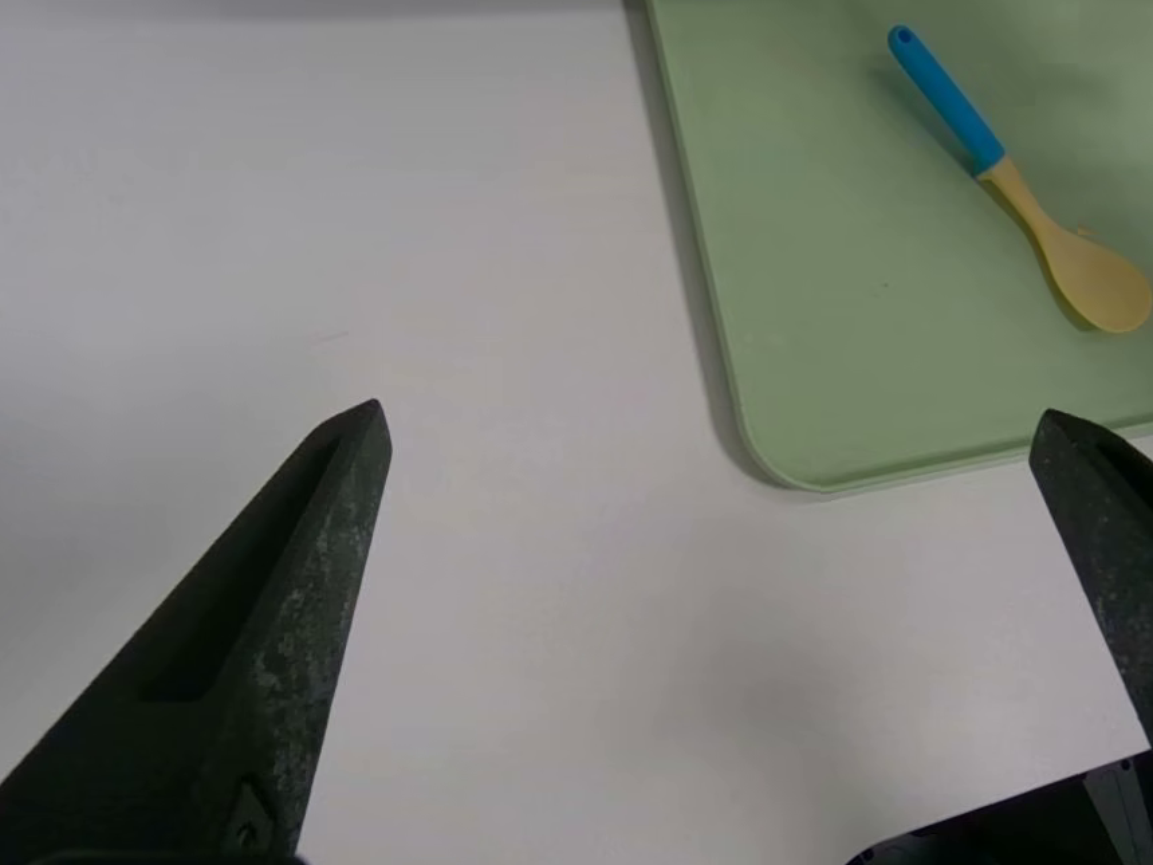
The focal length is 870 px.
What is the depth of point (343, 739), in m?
0.300
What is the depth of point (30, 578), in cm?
28.3
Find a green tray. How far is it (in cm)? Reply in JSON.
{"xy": [901, 341], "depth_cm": 38.2}
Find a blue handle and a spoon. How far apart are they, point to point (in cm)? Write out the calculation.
Blue handle: at (913, 55), depth ~ 38.4 cm
Spoon: at (1098, 280), depth ~ 40.6 cm
Gap in the image plane ~ 13.5 cm
Depth gap = 40.6 - 38.4 = 2.2 cm
Total distance = sqrt(gap in the image plane**2 + depth gap**2) = sqrt(13.5**2 + 2.2**2) = 13.7 cm
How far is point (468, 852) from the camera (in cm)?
30.4
